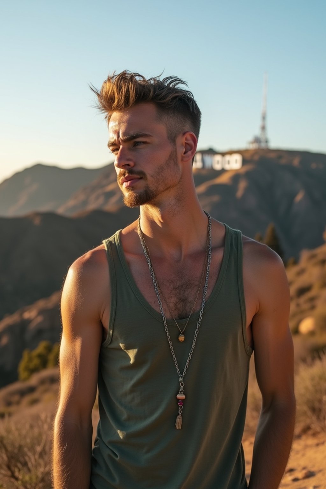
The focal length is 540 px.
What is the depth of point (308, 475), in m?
4.80
